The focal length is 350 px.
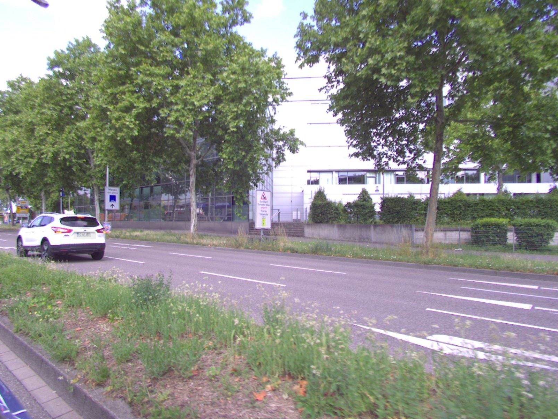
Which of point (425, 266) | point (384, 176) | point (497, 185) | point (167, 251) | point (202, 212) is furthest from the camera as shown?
point (202, 212)

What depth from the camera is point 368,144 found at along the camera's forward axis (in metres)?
54.2

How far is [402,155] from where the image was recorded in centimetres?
1507

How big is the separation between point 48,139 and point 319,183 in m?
37.8

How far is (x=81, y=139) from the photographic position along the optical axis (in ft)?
93.6

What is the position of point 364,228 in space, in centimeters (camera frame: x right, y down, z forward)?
(597, 132, 2467)

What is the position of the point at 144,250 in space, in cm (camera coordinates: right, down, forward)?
(-722, 213, 1842)

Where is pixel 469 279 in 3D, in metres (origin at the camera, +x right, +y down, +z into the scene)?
(5.23, 1.87, 9.74)

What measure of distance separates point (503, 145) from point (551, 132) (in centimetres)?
2150

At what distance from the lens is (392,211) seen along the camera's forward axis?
936 inches

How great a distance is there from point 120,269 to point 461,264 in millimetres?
10556

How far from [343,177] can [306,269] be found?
44.9 meters

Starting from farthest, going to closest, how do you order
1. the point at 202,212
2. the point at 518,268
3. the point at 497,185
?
the point at 202,212 > the point at 497,185 > the point at 518,268

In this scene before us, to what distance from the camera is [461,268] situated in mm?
10990

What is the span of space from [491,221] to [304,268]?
1696 cm

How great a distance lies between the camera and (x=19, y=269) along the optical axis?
745cm

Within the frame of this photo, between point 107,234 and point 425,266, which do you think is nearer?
point 107,234

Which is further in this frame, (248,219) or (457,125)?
(248,219)

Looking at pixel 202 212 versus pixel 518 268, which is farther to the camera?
pixel 202 212

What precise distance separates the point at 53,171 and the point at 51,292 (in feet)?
103

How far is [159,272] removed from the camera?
9652 mm

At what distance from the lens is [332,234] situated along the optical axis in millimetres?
26293

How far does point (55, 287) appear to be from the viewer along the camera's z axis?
20.1ft
